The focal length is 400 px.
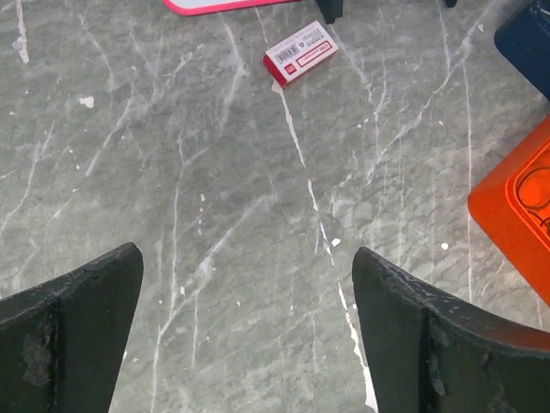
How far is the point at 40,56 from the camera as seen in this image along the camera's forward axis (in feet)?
1.168

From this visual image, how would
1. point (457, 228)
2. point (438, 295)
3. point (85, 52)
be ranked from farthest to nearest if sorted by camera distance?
point (457, 228) > point (85, 52) > point (438, 295)

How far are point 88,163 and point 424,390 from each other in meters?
0.333

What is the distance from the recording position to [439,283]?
1.276 ft

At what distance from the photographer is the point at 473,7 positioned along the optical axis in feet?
1.558

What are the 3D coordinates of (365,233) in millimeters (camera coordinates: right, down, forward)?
(85, 25, 384)

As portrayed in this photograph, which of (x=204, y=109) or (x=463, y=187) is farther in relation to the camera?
(x=463, y=187)

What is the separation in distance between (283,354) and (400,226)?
0.164m

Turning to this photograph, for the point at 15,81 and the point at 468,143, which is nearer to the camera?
the point at 15,81

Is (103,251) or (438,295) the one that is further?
(103,251)

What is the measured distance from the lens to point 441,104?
17.11 inches

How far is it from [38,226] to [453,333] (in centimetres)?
33.9

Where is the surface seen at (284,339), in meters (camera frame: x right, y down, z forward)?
(0.008, 0.115, 0.347)

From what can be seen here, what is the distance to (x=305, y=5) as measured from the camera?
0.427 m

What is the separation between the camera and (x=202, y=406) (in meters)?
0.322

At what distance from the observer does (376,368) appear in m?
0.118

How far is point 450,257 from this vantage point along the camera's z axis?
397 millimetres

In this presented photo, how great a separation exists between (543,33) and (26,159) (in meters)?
0.516

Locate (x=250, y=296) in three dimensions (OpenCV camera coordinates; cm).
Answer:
(-2.1, 7.8, 34.9)

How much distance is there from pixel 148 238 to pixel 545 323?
0.391m

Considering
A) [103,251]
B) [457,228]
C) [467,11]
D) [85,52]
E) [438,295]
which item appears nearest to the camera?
[438,295]

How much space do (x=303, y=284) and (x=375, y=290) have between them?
246 millimetres

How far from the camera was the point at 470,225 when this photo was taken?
0.410 meters
